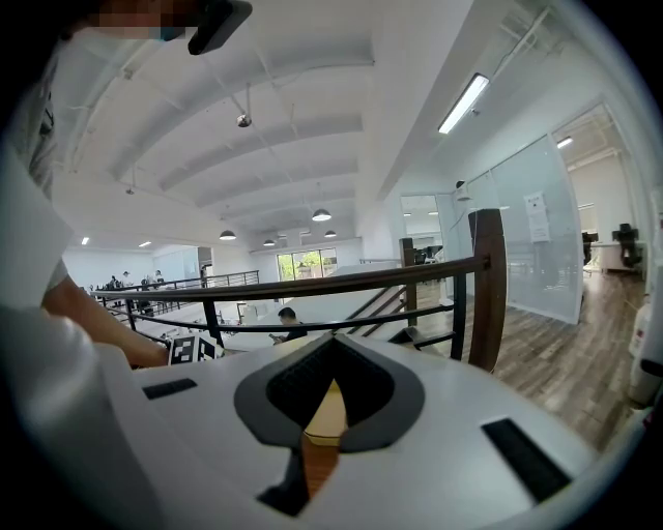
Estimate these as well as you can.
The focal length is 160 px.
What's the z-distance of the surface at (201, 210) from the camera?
About 15.0 feet.
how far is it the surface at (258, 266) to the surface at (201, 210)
Around 10.0 feet.
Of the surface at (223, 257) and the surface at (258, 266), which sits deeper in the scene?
Probably the surface at (258, 266).
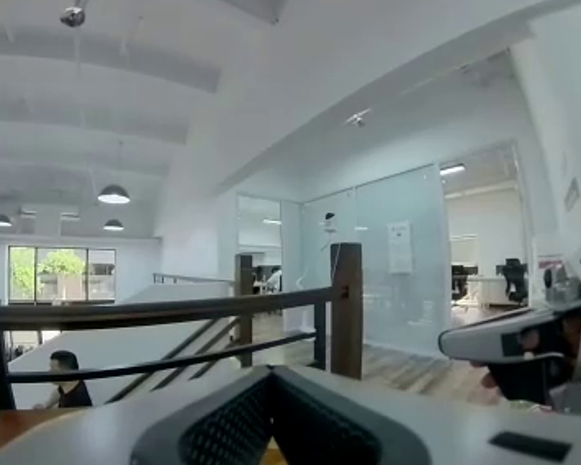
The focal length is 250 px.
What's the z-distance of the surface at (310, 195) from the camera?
About 16.2 feet.
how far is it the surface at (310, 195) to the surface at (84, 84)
Around 14.5 feet.
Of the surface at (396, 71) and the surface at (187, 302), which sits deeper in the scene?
Probably the surface at (396, 71).
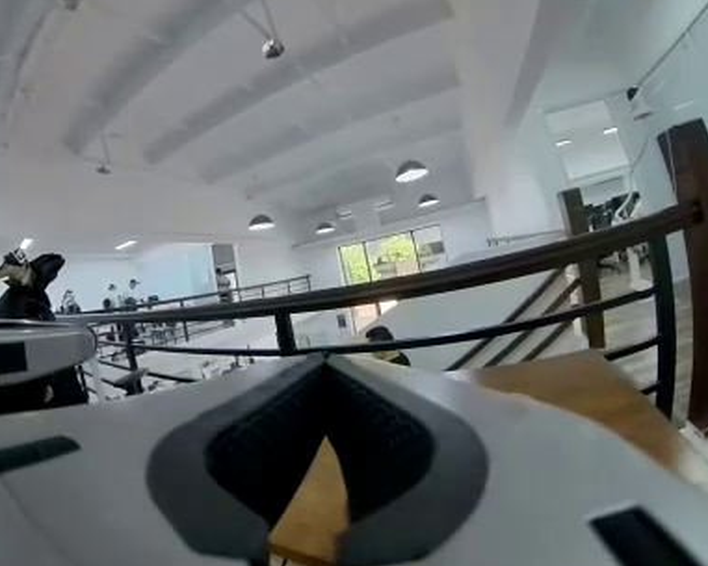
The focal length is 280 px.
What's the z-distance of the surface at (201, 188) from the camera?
About 18.4 feet.
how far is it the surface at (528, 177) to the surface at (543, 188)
Around 1.2 feet.
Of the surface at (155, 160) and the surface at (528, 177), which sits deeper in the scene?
Probably the surface at (155, 160).
